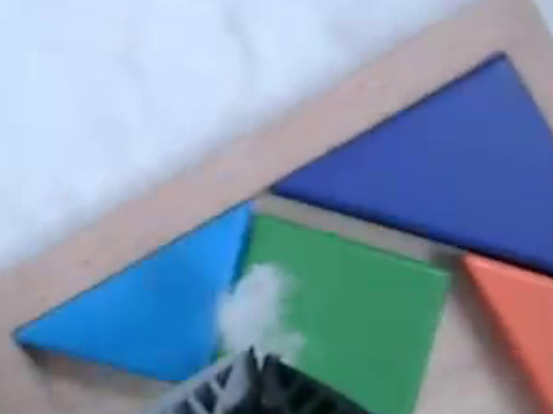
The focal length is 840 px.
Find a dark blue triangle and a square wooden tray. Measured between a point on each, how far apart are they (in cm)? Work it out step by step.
Dark blue triangle: at (458, 175), depth ~ 14.4 cm
Square wooden tray: at (113, 238), depth ~ 14.4 cm
Offset across the image ~ 6.0 cm
Depth offset = 14.4 - 14.4 = 0.0 cm
Straight-line distance = sqrt(offset across the image**2 + depth offset**2) = sqrt(6.0**2 + 0.0**2) = 6.0 cm
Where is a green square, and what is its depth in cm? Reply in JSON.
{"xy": [355, 313], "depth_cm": 14.2}
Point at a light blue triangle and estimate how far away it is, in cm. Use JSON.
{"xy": [149, 313], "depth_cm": 14.2}
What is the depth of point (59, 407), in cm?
14.5
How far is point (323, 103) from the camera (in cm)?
14.6
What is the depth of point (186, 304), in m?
0.142
